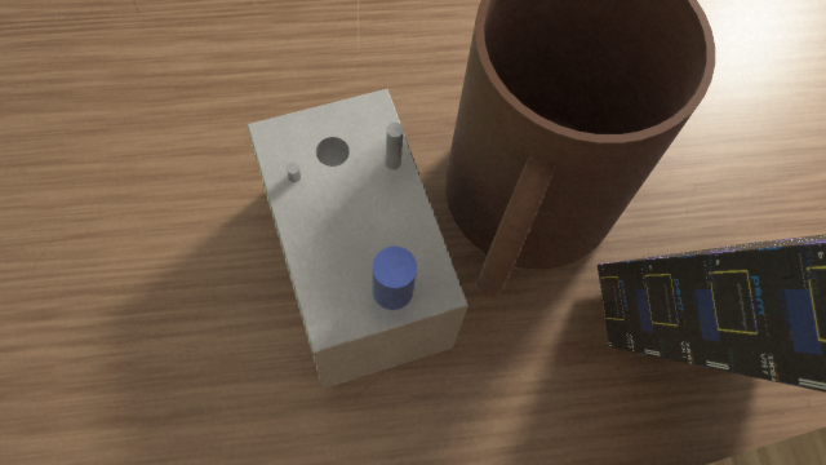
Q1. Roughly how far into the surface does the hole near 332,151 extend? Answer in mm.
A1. 8

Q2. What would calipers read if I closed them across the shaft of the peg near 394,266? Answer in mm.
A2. 15

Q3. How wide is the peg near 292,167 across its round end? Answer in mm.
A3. 5

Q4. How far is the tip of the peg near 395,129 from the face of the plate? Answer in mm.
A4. 25

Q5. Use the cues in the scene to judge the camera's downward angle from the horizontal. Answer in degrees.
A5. 67

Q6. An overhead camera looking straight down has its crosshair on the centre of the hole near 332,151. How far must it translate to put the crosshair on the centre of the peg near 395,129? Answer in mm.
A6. 24

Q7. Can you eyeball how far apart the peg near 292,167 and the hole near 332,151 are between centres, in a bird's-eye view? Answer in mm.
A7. 18

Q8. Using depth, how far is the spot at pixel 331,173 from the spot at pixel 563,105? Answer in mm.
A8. 127

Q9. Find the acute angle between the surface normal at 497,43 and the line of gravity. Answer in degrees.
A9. 90

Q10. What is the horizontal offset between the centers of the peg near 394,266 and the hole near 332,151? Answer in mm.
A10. 60

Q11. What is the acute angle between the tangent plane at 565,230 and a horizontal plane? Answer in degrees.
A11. 90

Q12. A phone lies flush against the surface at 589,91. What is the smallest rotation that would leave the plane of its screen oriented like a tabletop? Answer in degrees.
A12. 90

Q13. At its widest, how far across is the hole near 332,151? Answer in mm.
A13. 13

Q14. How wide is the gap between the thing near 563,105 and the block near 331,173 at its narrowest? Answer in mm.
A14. 7

